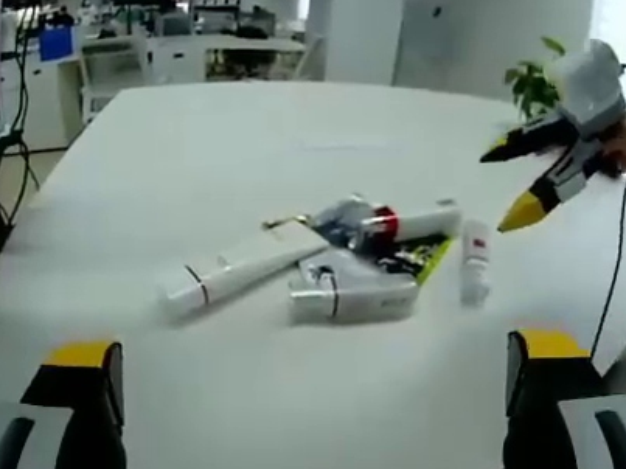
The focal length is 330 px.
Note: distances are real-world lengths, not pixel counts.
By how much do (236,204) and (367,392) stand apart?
0.981ft

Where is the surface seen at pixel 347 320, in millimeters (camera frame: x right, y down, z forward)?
(32, 82, 304)

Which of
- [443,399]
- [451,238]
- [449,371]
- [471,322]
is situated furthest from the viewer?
[451,238]

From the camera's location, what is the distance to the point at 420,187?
0.53 metres

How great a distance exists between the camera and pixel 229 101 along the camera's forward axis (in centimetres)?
83.7

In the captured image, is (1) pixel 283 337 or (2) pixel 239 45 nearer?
(1) pixel 283 337

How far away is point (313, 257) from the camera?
1.198 ft

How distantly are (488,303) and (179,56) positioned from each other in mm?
2356

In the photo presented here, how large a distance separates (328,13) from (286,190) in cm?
271.6

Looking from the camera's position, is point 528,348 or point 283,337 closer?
point 528,348

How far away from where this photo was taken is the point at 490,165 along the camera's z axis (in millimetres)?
649

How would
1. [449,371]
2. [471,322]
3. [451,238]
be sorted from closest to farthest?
[449,371] < [471,322] < [451,238]

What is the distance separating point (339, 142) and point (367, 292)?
429mm

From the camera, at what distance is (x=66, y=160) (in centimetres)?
49.2

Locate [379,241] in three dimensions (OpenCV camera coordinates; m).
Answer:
(0.077, 0.009, 0.379)

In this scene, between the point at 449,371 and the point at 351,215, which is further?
the point at 351,215

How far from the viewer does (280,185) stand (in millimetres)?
491

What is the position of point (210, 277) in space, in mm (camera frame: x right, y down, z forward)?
(-93, 41, 292)

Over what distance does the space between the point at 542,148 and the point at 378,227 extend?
0.701ft

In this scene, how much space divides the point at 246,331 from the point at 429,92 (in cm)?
129.9

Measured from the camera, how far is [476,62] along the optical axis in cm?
255.0

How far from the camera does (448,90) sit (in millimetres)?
2998

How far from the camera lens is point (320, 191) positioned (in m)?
0.49
